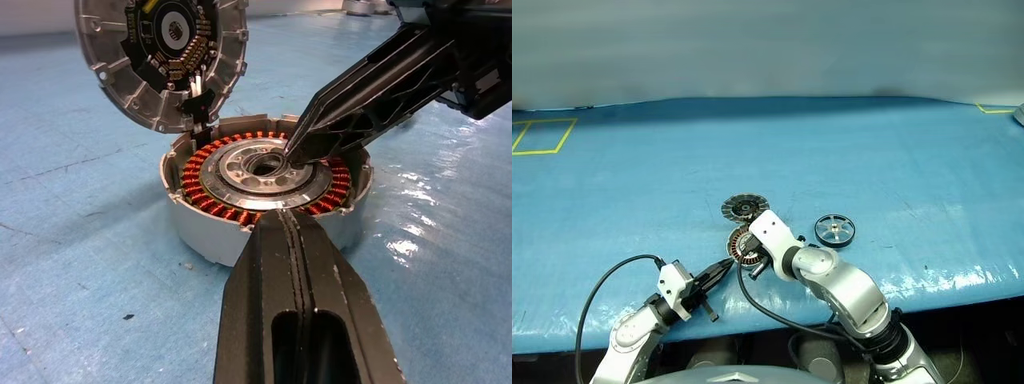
**Please compute the straight-line distance between the motor housing at (268, 180) and pixel (341, 258).
A. 10.7 cm B. 7.1 cm**
B

**Give me the range from the camera to pixel (398, 250).
A. 26.7 cm B. 49.7 cm C. 14.4 cm**
C

**How far is the motor housing at (268, 180) from where the picture was taken?
A. 5.3 cm B. 13.8 cm C. 8.5 cm D. 22.4 cm**
B

**what depth is pixel (151, 181) at
A. 11.7 cm B. 18.3 cm**
B

**pixel (341, 258) or pixel (48, 156) nearer to camera
A. pixel (48, 156) B. pixel (341, 258)**
B

**As seen in the photo, which lies farther from the camera: pixel (47, 127) or pixel (165, 263)?
A. pixel (165, 263) B. pixel (47, 127)**
B

**How far back from the lens is pixel (24, 108)?
A. 26.2 cm B. 13.8 cm**
A

